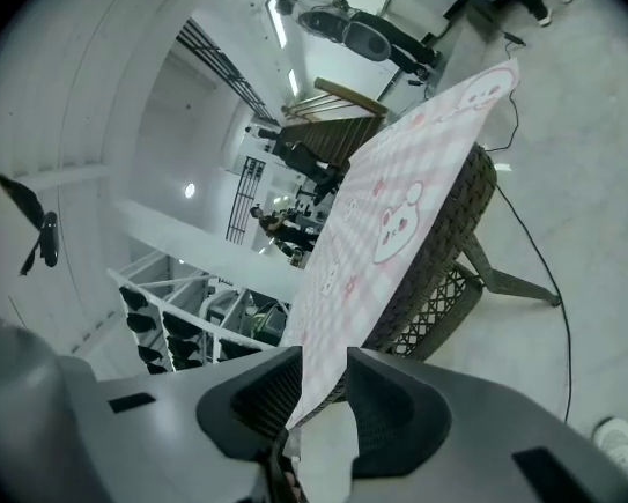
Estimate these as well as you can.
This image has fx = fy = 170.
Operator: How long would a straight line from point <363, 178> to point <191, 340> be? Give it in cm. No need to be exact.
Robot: About 140 cm apart.
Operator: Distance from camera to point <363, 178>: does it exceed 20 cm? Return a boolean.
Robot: true
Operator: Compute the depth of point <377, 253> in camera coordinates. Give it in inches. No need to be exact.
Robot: It's roughly 8 in from the lens.
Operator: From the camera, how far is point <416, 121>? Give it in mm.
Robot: Somewhere near 205 mm.
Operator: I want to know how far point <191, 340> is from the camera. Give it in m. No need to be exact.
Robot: It's roughly 1.01 m from the lens.
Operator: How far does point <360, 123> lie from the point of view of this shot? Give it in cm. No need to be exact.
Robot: The camera is 261 cm from point <360, 123>.
